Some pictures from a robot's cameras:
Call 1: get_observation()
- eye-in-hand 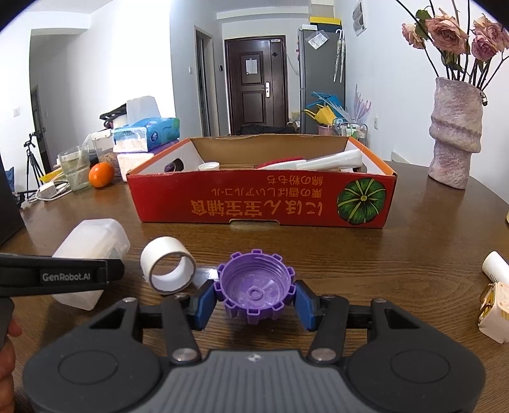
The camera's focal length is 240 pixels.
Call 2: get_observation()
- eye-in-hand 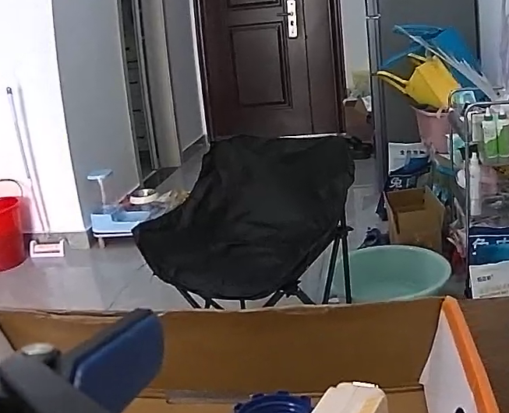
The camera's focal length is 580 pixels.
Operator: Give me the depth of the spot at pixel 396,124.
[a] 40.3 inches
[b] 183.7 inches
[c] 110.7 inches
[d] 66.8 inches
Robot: c
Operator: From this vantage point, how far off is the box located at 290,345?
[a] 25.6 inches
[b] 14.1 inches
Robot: b
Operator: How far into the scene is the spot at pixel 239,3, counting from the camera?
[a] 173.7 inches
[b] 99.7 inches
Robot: a
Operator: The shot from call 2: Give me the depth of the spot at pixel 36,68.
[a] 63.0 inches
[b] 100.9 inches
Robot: b
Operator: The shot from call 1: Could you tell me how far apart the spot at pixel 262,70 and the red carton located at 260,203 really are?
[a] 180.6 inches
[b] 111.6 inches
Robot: a
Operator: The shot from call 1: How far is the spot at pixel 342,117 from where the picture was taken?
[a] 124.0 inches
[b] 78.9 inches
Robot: b
